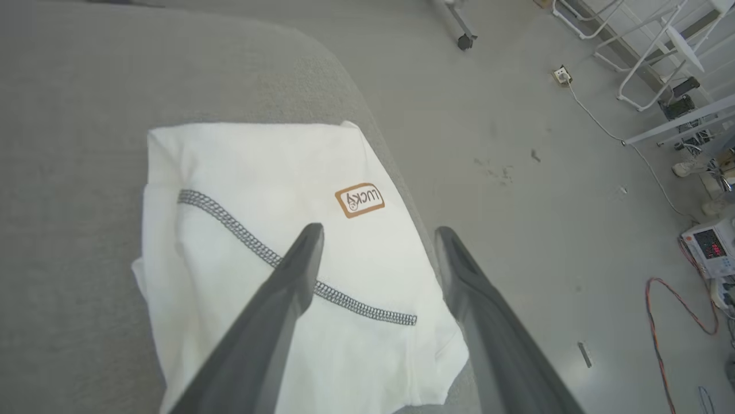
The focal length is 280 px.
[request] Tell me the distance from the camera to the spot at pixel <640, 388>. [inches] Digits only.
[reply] 35.4
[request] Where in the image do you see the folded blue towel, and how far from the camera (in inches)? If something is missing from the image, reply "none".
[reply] none
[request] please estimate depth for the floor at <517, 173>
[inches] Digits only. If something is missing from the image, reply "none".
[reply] 42.7
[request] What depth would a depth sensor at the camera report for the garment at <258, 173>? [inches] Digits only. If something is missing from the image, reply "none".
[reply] 7.3
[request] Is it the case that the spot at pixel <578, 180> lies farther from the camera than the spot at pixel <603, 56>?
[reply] no
